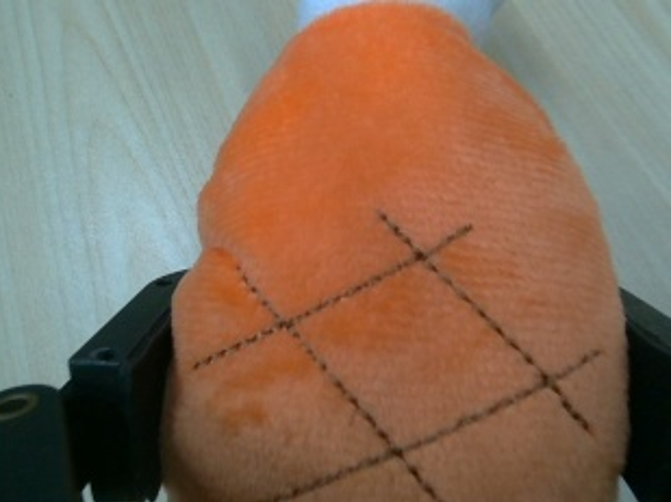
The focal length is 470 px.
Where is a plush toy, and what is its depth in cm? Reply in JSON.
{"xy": [398, 374], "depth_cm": 5.5}
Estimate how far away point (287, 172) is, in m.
0.06
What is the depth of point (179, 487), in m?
0.07
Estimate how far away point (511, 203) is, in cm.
5.9
